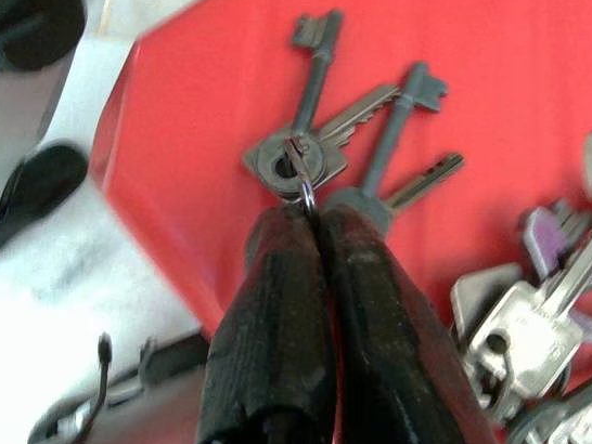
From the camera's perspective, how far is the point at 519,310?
103 millimetres

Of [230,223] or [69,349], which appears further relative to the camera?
[69,349]

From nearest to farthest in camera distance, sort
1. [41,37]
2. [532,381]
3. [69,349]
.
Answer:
[532,381], [41,37], [69,349]

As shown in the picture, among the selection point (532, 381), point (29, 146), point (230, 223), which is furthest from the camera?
point (29, 146)

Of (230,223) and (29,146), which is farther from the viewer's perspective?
(29,146)

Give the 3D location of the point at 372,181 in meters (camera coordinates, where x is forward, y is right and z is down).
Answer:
(0.121, 0.021, -0.011)

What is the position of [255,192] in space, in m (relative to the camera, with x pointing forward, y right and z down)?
(0.127, -0.012, -0.008)

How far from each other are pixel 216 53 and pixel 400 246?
0.267 ft

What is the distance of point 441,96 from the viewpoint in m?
0.13

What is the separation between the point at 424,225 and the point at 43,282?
0.56m

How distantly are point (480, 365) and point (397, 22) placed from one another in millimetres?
102

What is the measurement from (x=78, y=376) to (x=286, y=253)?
56.4cm

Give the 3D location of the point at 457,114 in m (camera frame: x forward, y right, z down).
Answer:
(0.129, 0.048, -0.032)

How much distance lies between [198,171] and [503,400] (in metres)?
0.10

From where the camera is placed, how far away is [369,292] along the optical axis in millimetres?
65

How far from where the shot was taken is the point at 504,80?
0.13 metres

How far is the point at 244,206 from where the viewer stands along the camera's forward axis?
0.13m

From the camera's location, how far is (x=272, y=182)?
0.13 meters

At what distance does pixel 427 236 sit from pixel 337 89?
5.0 cm

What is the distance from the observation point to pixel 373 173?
0.12m

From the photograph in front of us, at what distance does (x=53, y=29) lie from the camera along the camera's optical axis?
1.022ft

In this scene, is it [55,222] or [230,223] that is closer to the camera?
[230,223]

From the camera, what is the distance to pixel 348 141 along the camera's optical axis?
12.7cm
